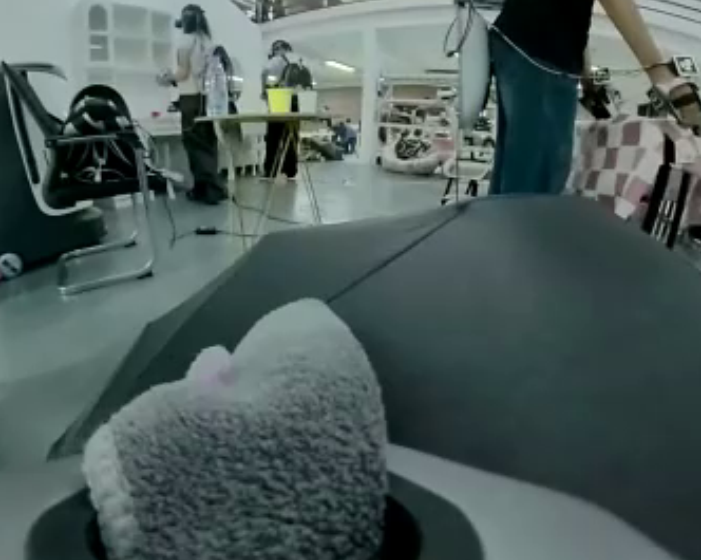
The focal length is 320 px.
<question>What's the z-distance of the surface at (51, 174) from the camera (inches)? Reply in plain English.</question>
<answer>Its depth is about 32.1 inches.</answer>
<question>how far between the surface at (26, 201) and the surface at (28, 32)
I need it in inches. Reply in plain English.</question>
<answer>That's roughly 68.6 inches.</answer>
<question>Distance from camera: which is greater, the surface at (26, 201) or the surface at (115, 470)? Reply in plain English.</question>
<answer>The surface at (26, 201).</answer>
